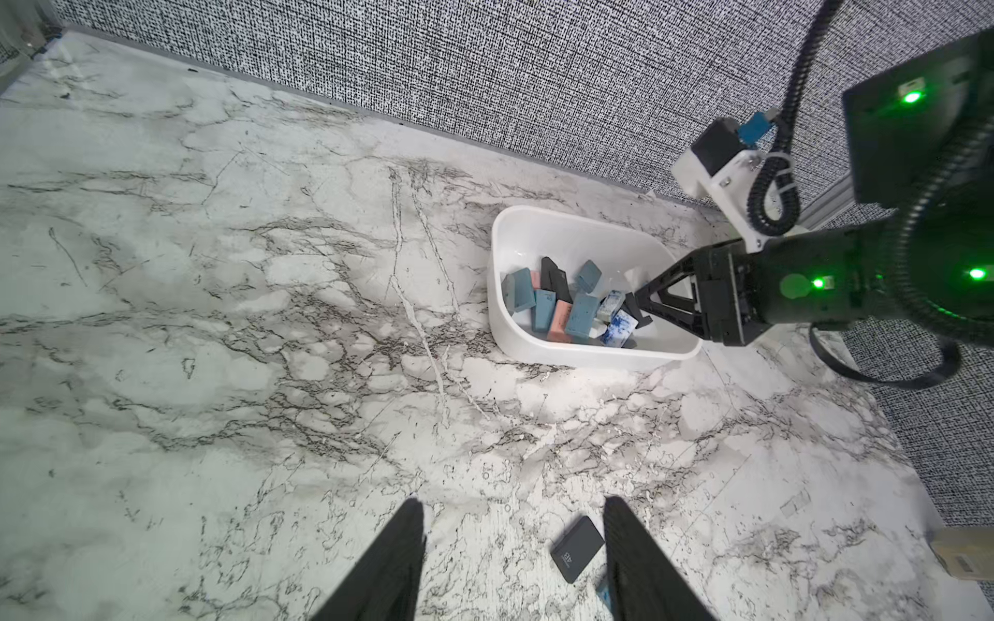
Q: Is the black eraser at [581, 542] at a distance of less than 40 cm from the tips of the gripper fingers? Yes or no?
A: yes
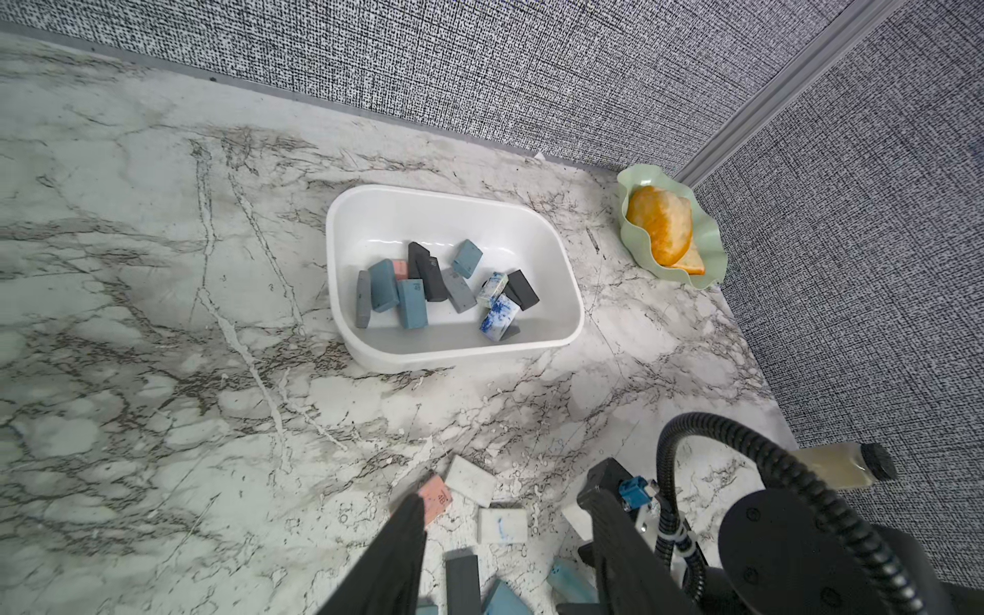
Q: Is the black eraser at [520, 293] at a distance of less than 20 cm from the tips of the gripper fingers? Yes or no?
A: no
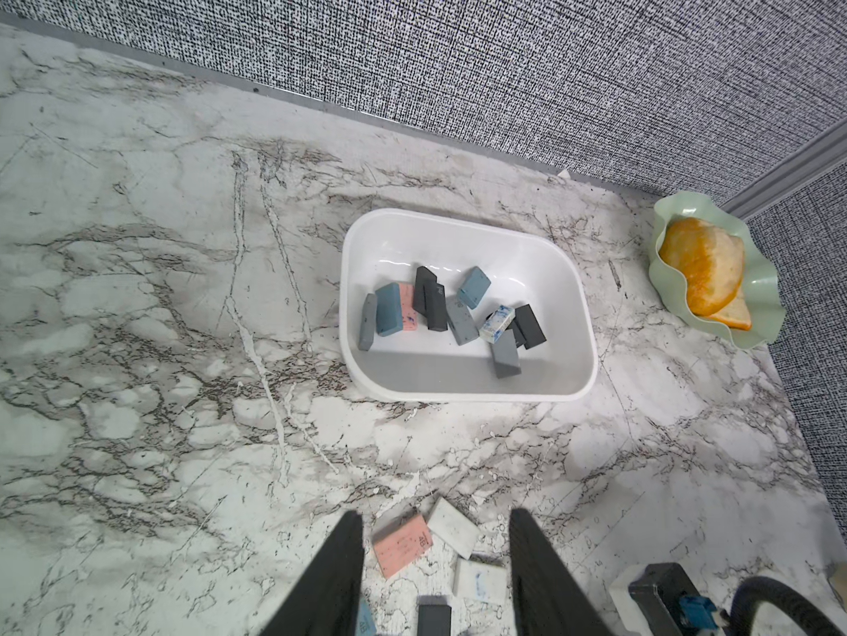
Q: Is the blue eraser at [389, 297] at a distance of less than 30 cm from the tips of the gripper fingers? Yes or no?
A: yes
